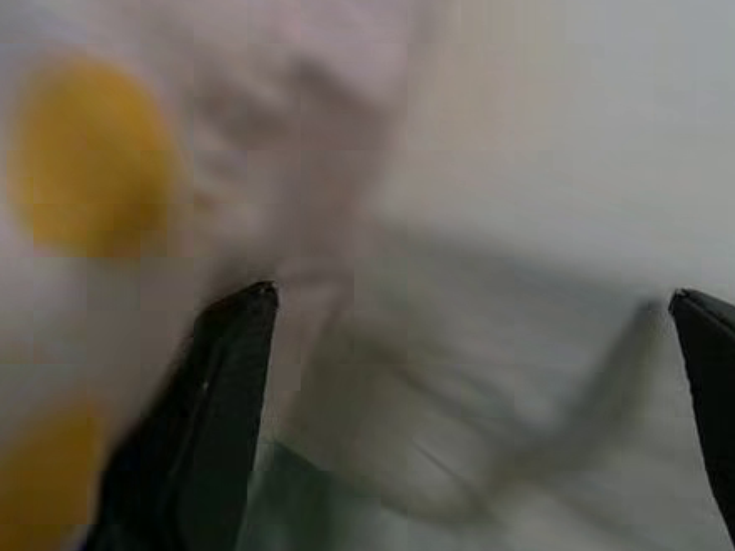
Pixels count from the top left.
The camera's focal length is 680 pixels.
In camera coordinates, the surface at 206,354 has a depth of 3 in.
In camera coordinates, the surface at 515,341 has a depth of 6 in.
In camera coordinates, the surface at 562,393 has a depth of 6 in.
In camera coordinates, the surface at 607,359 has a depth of 6 in.
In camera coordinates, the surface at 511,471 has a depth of 7 in.
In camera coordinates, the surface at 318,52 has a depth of 4 in.
